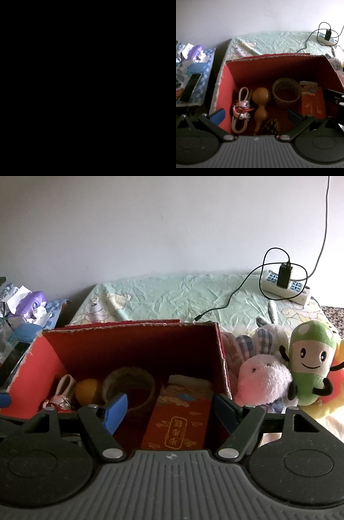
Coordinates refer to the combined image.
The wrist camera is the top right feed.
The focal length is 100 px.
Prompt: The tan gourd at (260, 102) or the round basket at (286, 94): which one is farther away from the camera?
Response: The round basket.

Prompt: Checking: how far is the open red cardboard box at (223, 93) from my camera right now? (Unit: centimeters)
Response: Approximately 21.1 centimeters.

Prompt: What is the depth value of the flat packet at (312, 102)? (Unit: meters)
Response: Approximately 0.246 meters.

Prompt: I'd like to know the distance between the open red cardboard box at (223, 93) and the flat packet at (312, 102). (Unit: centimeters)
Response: Approximately 24.1 centimeters.

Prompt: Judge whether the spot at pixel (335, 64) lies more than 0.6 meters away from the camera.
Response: No.

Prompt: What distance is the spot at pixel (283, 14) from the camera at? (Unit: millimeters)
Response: Approximately 492 millimeters.

